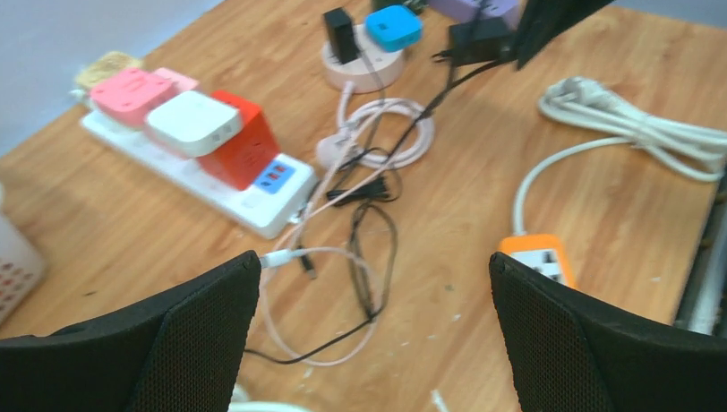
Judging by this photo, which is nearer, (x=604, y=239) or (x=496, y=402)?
(x=496, y=402)

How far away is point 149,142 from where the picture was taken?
1.396 feet

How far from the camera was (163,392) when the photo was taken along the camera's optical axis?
83 millimetres

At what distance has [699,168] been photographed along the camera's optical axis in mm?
347

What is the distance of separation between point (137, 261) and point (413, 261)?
10.54 inches

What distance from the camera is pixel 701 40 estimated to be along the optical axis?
44.5cm

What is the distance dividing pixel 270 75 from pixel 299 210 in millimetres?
227

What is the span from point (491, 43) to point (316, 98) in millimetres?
218

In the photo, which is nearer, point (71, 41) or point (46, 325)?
point (46, 325)

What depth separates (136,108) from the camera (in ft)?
1.101

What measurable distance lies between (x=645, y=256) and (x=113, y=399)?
37.4 cm

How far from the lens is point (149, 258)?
0.382m

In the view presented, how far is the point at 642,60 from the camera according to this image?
1.441 ft

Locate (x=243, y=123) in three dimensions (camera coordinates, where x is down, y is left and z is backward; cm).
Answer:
(-7.1, 10.3, -33.6)

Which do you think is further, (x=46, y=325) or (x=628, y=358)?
(x=46, y=325)

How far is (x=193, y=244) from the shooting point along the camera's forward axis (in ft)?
1.258

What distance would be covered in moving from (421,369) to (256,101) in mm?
369

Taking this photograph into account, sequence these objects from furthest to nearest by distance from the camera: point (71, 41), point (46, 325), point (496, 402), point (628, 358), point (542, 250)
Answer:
point (71, 41), point (46, 325), point (542, 250), point (496, 402), point (628, 358)

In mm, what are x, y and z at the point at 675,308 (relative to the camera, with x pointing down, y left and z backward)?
(80, -244, -291)

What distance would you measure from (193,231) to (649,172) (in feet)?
1.470

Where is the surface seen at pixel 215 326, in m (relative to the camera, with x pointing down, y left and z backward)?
(0.034, 0.041, -0.109)

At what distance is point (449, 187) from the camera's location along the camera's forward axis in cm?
38.0

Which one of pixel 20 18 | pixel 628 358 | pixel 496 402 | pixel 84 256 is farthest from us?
pixel 20 18
